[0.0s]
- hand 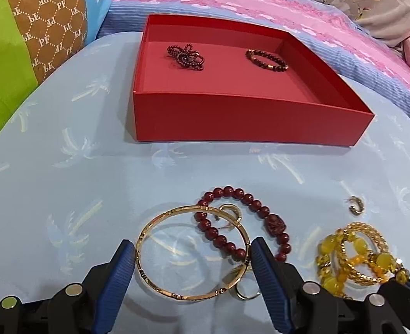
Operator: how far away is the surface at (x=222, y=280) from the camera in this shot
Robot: 13.4 centimeters.
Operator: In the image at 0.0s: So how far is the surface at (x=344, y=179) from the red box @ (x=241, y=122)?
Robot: 11.9 centimeters.
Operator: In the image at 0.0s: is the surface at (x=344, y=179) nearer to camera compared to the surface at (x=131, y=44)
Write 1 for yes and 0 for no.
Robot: 1
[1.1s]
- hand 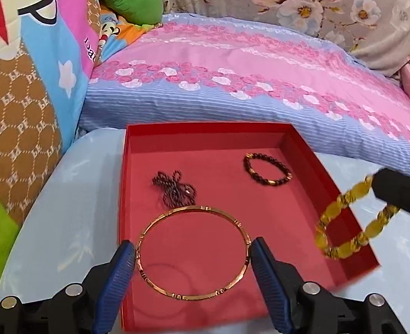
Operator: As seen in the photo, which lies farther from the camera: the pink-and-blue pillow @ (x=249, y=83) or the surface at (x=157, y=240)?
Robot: The pink-and-blue pillow @ (x=249, y=83).
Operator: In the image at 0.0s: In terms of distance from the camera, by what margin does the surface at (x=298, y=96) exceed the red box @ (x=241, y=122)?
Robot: 9.9 centimeters.
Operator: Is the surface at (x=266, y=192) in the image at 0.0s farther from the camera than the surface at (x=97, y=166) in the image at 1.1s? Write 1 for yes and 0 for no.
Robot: 0
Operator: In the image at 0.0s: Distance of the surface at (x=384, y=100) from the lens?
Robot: 38.7 centimeters.
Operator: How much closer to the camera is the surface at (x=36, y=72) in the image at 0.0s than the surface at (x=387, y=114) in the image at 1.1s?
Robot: 29.4 centimeters.
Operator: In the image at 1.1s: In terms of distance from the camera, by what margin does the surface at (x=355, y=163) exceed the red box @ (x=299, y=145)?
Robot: 5.0 centimeters.
